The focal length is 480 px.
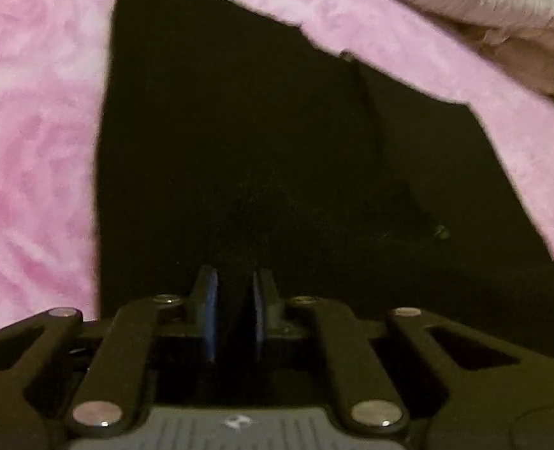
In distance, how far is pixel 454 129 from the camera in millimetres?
447

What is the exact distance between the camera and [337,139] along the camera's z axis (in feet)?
1.024

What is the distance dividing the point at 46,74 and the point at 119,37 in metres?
0.061

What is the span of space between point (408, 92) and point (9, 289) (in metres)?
0.399

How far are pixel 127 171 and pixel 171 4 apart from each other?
0.521 ft

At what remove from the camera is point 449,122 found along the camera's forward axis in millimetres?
446

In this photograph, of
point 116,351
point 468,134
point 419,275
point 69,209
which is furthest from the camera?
point 468,134

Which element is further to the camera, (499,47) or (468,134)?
(499,47)

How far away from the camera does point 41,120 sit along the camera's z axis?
18.9 cm

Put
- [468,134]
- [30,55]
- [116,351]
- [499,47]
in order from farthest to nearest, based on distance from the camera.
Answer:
[499,47] > [468,134] > [30,55] > [116,351]

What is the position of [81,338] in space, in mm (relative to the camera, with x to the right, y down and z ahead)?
(-37, 23, 85)

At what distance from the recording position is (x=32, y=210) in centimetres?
16.2

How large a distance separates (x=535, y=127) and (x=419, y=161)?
53.1cm

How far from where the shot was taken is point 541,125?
791 mm

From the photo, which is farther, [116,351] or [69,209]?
[69,209]

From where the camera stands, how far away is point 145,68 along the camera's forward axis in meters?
0.244

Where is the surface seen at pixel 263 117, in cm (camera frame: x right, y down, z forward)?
(-0.8, -6.4, 27.8)

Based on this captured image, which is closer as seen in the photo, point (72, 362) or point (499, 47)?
point (72, 362)

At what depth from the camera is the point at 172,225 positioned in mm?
191

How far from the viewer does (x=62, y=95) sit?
0.676 feet

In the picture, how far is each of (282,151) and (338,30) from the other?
0.265m

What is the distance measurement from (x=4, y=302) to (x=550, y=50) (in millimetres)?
1130

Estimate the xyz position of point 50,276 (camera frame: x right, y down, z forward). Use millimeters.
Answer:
(-78, 20, 151)
